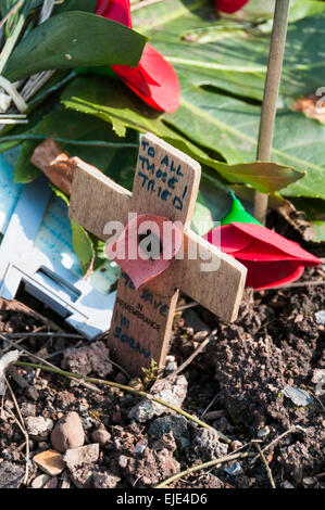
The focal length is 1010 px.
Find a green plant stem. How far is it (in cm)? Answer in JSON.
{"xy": [125, 390], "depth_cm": 36.9}
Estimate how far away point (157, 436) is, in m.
0.35
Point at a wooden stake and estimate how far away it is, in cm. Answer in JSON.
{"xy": [184, 272], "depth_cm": 35.0}
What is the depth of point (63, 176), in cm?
40.5
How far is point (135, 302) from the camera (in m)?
0.37
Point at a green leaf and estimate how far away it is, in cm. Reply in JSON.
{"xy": [158, 124], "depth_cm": 41.8}
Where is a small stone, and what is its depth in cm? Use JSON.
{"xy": [165, 394], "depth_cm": 36.2}
